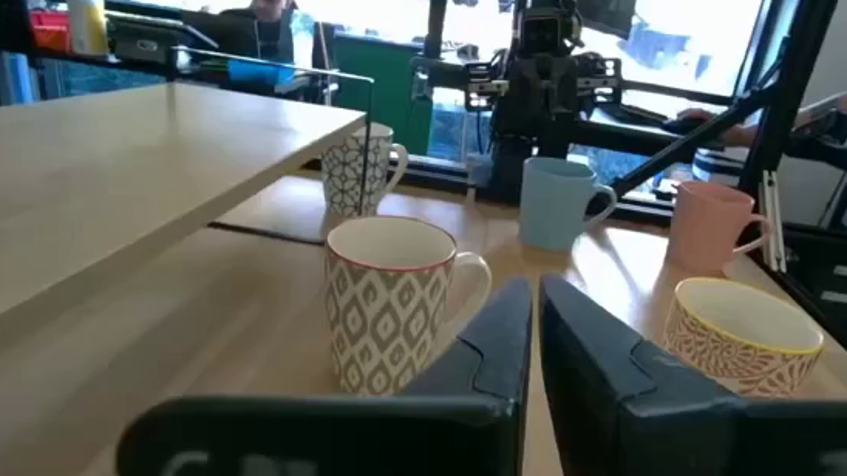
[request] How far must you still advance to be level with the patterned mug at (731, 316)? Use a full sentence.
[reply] The axial distance from the jaws to the patterned mug at (731, 316) is 0.183 metres.
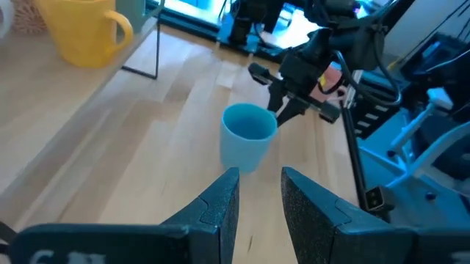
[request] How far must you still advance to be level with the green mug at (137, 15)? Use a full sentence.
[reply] The axial distance from the jaws to the green mug at (137, 15) is 0.333 metres.
